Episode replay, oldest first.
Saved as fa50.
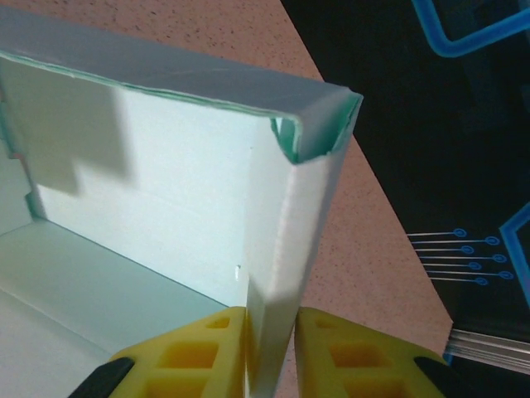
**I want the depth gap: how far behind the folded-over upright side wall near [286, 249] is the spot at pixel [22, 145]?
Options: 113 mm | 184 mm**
113 mm

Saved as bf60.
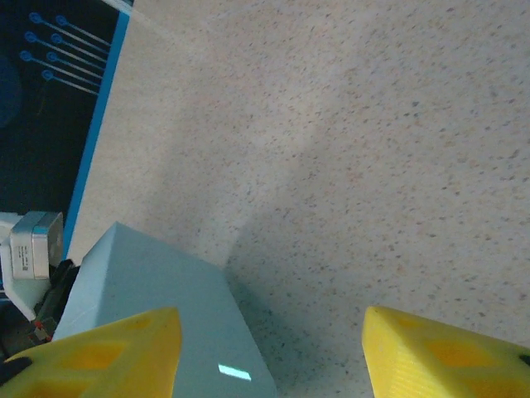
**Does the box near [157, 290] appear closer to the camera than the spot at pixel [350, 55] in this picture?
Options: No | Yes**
Yes

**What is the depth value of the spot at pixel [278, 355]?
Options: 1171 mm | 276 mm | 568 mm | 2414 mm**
276 mm

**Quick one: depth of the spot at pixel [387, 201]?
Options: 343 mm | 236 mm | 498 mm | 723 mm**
236 mm

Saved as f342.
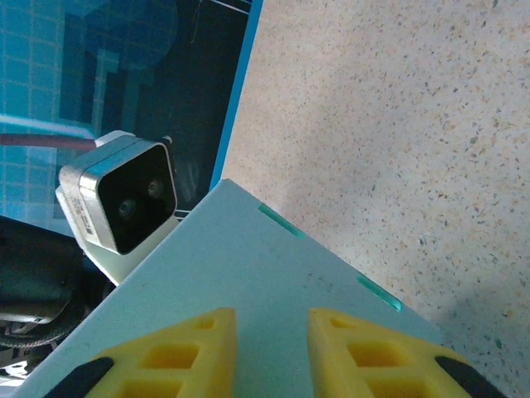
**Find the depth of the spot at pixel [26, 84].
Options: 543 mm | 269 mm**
543 mm

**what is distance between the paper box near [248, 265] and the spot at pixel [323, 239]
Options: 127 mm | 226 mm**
226 mm

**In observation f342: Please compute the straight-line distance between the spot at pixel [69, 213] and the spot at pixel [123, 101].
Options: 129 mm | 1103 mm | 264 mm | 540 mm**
540 mm

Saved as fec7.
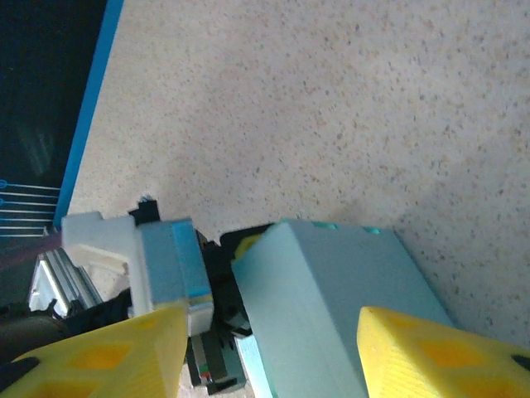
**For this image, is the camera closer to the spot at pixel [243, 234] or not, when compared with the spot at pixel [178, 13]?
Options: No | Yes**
Yes

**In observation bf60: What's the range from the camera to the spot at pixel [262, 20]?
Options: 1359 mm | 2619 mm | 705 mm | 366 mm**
366 mm

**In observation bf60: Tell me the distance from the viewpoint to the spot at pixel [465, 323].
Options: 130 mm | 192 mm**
192 mm

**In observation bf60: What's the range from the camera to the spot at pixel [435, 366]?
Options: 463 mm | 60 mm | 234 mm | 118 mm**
60 mm

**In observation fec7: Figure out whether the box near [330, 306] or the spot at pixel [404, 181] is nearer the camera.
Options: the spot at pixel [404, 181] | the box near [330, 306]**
the box near [330, 306]

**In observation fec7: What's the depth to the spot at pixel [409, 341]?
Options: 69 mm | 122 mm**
69 mm

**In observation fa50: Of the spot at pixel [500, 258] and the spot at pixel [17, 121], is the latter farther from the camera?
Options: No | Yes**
No

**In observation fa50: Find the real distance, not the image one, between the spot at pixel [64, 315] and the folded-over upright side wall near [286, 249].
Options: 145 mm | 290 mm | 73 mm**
145 mm

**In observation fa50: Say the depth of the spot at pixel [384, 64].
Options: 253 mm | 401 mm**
401 mm

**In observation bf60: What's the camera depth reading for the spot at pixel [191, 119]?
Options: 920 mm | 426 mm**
426 mm

